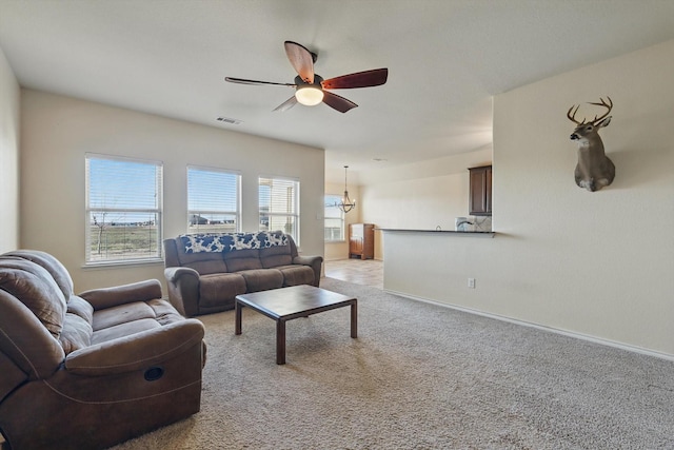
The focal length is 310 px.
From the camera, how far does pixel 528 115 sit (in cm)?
344

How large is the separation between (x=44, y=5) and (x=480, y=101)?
4.29m

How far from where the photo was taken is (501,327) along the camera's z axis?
11.1 feet

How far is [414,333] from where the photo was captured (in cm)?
318

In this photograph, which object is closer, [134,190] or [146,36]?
[146,36]

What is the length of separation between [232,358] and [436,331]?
6.71 ft

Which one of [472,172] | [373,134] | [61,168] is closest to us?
[61,168]

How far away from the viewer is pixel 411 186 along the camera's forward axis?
8273 millimetres

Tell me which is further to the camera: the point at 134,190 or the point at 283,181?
the point at 283,181

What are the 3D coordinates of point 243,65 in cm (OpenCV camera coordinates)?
(-92, -157, 303)

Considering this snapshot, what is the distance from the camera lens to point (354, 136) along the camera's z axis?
5.45 metres

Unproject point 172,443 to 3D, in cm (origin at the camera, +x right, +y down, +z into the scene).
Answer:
(-86, 114, 160)

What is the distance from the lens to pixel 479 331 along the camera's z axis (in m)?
3.25

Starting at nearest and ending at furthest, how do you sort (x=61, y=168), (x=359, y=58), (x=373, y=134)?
(x=359, y=58) < (x=61, y=168) < (x=373, y=134)

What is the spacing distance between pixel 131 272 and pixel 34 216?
1.24 metres

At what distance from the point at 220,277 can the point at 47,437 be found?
2.51 metres

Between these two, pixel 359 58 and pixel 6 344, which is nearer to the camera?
pixel 6 344

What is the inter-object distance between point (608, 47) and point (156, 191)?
18.1 feet

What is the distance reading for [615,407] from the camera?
1.93 metres

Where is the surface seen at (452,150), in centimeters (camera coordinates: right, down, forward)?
(243, -157, 644)

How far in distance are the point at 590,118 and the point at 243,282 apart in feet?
13.9

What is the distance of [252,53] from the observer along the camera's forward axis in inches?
110

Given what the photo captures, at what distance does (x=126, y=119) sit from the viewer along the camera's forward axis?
425 centimetres
